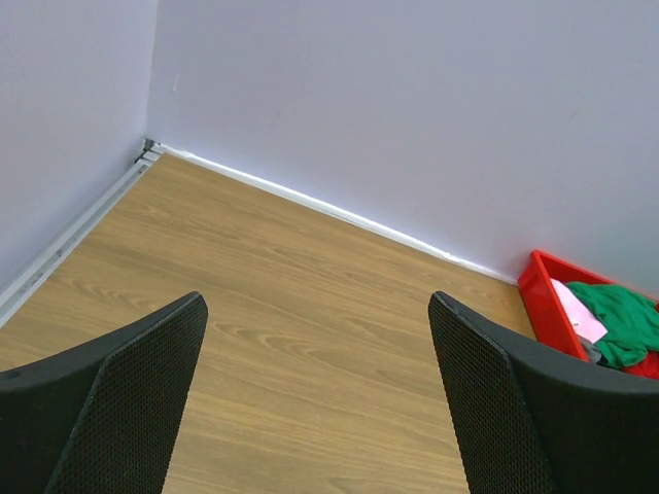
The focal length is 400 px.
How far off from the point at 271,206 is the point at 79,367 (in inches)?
24.86

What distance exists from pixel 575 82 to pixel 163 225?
25.63 inches

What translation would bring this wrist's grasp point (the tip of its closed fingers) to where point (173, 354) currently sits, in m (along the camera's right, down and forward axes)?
(-0.041, 0.012, -0.030)

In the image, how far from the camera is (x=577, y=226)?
30.19 inches

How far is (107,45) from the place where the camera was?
50.6 cm

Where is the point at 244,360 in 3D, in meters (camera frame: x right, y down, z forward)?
(-0.102, 0.127, 0.468)

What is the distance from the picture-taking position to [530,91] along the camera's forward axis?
2.038 ft

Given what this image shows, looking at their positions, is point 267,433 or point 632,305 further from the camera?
point 632,305

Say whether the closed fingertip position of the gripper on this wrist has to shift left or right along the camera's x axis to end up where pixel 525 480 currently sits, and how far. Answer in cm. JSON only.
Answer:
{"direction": "right", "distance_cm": 4.4}

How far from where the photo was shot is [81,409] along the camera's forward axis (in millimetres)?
77

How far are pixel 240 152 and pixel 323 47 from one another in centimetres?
23.5

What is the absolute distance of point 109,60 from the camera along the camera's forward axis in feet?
1.718

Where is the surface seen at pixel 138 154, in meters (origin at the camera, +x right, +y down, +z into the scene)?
(-0.353, -0.177, 0.729)

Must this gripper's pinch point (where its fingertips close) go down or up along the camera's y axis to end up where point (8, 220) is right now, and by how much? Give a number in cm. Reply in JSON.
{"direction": "up", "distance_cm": 5.2}

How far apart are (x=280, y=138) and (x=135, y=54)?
25.0cm

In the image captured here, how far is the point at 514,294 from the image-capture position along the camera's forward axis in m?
0.794

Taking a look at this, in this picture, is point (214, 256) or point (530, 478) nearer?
point (530, 478)

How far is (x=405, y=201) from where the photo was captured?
760mm

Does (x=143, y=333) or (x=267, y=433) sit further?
(x=267, y=433)

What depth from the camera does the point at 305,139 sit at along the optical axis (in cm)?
70.3

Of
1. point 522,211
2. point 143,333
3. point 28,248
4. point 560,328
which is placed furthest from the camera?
point 522,211

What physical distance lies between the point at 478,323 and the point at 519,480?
39 mm

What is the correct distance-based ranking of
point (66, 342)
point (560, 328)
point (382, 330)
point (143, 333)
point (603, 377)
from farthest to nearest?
1. point (560, 328)
2. point (382, 330)
3. point (66, 342)
4. point (143, 333)
5. point (603, 377)

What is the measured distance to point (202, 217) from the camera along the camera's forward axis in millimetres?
615

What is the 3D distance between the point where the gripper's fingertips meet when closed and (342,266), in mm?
510

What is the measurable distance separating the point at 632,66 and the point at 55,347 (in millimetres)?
830

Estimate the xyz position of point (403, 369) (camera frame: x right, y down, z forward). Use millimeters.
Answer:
(97, 161, 549)
